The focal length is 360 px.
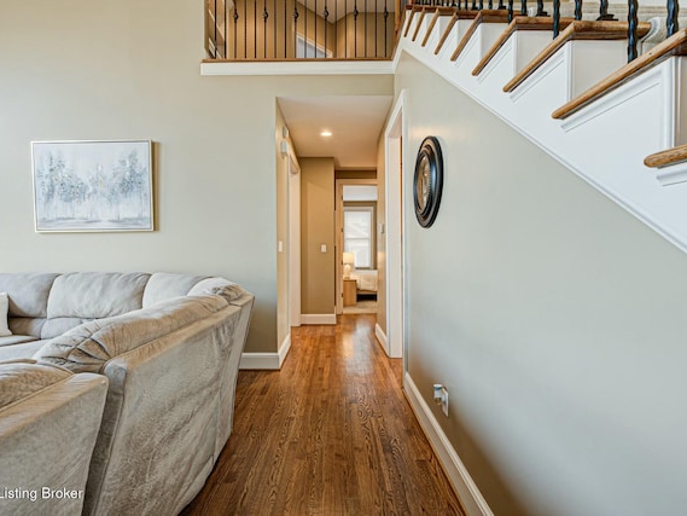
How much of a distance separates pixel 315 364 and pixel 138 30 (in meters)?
3.48

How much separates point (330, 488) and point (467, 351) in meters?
0.89

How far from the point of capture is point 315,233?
17.2 ft

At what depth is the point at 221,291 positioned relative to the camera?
1819 millimetres

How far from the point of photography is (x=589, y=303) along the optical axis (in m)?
0.79

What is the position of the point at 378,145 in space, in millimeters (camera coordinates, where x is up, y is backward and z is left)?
(1399, -4493, -433)

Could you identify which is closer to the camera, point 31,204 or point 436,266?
point 436,266

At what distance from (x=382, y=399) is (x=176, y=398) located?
5.62 ft

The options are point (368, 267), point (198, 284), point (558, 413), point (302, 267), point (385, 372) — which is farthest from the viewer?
point (368, 267)

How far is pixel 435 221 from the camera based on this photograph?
195 centimetres

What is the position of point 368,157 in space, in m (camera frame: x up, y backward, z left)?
(1.46, -5.25, -0.37)

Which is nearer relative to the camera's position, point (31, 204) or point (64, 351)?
point (64, 351)

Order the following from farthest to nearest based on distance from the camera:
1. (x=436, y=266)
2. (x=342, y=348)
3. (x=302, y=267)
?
(x=302, y=267) > (x=342, y=348) > (x=436, y=266)

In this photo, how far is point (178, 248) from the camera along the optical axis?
3259 millimetres

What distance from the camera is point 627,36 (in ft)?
2.65

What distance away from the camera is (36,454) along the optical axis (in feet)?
2.14

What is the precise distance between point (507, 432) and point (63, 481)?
118cm

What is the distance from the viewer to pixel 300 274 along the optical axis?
523 cm

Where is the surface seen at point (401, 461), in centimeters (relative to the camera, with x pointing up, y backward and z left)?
(-104, -186, -30)

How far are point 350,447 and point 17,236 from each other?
355 centimetres

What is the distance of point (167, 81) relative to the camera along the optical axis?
324 centimetres

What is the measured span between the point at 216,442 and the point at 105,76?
3.34 meters

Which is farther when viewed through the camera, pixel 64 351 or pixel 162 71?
pixel 162 71
